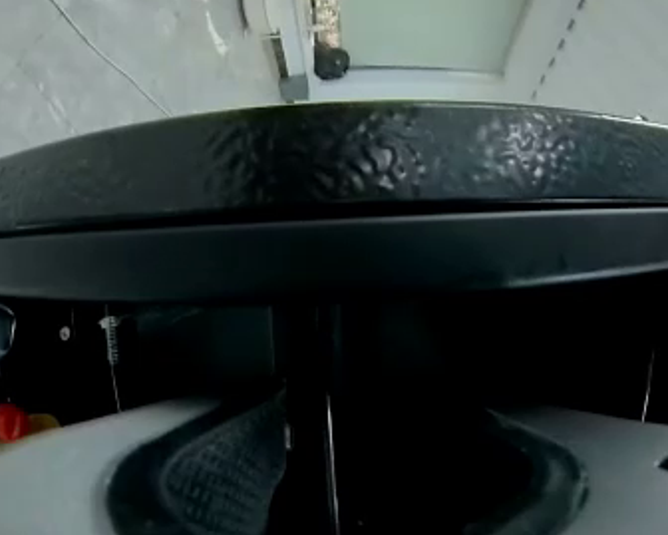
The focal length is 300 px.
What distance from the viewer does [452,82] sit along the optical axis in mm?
2833

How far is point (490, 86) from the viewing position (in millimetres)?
2817

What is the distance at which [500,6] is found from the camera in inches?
80.11

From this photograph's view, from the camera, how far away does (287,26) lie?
6.912ft

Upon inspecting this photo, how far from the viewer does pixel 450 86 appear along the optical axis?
2839 millimetres

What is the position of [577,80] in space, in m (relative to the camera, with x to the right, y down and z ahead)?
(2.230, -1.666, 1.951)

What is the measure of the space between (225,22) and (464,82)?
2.652 meters

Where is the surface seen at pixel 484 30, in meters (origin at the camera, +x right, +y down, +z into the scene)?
(1.531, -2.403, 2.319)

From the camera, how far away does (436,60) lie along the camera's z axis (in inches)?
108.01

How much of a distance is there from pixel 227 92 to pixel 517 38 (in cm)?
296.9

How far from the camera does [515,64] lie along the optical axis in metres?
2.496

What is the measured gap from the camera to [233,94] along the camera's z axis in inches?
62.46

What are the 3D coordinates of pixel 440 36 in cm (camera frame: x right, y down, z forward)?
(108.1, -235.3, 245.4)

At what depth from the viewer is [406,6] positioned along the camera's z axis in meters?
2.179

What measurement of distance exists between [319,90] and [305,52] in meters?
0.529

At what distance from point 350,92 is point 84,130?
290.7 cm
